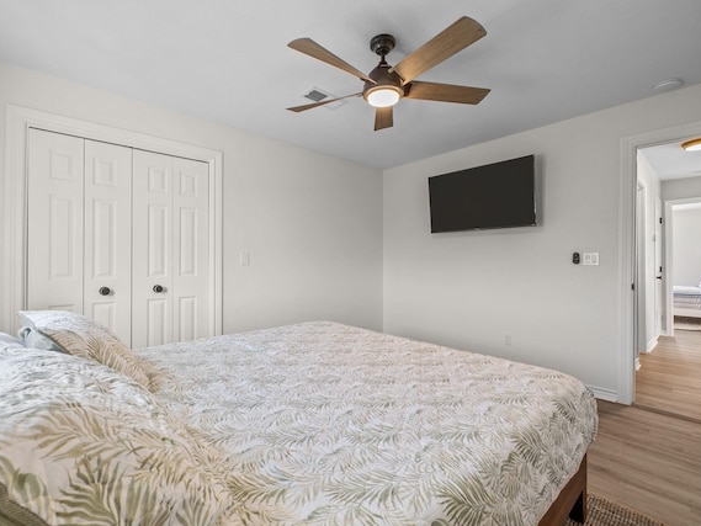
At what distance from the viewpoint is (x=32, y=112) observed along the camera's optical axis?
232 cm

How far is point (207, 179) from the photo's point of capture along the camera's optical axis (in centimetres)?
315

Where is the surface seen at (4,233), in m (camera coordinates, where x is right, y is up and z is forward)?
(-2.24, 0.19, 2.22)

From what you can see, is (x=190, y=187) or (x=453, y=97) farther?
(x=190, y=187)

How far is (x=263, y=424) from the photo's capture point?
116cm

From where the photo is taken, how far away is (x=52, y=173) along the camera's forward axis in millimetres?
2412

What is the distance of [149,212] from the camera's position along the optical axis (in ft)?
9.29

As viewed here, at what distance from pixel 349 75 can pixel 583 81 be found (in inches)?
66.1

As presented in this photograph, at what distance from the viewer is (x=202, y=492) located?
67 centimetres

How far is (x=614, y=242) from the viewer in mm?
2988

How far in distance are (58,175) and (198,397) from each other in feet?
7.05

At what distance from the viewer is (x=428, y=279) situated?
433 cm

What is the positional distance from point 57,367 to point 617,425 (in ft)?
10.8

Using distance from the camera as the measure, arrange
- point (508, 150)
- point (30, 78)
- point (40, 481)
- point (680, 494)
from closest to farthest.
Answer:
point (40, 481) < point (680, 494) < point (30, 78) < point (508, 150)

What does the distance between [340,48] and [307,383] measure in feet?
6.25

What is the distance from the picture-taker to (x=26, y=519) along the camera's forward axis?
1.50 feet

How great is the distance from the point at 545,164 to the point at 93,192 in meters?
3.88

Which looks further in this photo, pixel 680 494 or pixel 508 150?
pixel 508 150

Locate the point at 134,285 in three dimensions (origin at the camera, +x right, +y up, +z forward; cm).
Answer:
(-172, -18, 276)

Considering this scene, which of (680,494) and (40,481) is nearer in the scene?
(40,481)

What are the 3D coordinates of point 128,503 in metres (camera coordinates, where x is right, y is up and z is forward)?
(-0.36, -0.38, 0.55)

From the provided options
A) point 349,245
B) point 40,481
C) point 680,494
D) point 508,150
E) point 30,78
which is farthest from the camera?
point 349,245

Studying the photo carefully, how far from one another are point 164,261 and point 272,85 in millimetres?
1664
